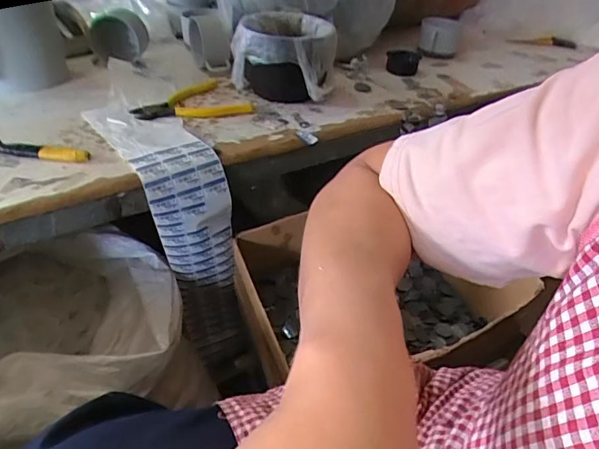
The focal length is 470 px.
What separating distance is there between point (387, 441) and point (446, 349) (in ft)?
1.602

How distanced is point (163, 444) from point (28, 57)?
65.9cm

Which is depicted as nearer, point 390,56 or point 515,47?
point 390,56

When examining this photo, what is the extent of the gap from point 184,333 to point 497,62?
862 millimetres

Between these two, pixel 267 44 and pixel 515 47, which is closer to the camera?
pixel 267 44

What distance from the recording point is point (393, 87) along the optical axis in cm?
87.4

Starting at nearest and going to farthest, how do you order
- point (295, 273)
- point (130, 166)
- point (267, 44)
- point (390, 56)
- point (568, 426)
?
point (568, 426) → point (130, 166) → point (267, 44) → point (295, 273) → point (390, 56)

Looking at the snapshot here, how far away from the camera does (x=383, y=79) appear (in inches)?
35.33

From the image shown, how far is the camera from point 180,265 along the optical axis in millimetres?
711

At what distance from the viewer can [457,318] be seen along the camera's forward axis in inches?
34.09

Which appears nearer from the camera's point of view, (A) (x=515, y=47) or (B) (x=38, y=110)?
(B) (x=38, y=110)

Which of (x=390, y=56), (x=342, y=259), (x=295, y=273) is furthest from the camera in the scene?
(x=390, y=56)

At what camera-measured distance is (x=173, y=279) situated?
2.350ft

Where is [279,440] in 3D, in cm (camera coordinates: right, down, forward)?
(-0.7, 7.7, 16.6)

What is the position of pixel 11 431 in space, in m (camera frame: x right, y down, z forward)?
(-0.324, 0.233, 0.524)

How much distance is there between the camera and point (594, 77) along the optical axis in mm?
234

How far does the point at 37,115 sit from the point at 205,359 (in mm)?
537

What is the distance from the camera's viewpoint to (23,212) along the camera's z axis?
19.74 inches

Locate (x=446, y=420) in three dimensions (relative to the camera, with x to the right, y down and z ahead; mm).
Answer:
(127, 169, 398)

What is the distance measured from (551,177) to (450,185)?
0.193 feet

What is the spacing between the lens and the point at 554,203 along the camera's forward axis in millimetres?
240

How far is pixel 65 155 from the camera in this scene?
57.9 centimetres

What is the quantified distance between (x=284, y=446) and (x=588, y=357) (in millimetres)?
140
